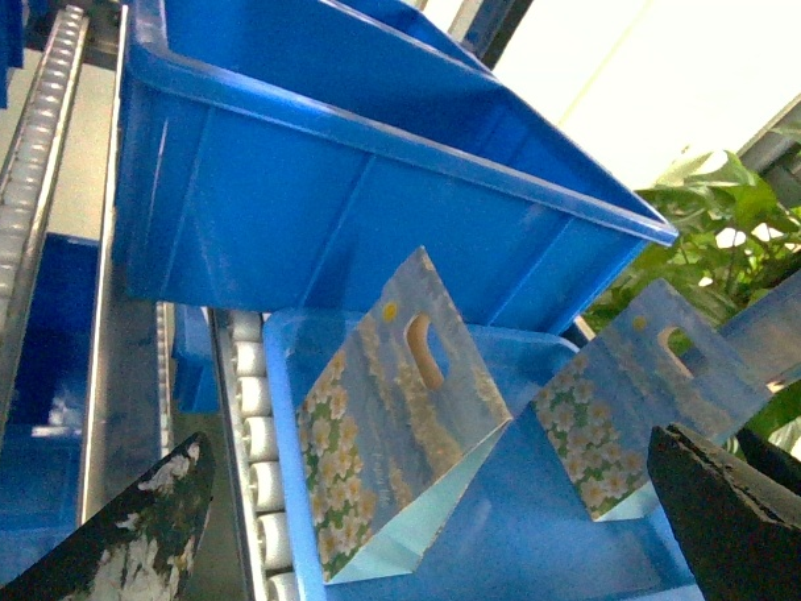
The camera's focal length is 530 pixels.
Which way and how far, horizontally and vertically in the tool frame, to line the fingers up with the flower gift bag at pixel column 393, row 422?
Move the gripper 0.8 centimeters to the left and 11.2 centimeters down.
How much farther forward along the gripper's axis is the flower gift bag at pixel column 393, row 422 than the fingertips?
13.7 centimeters along the approach axis.
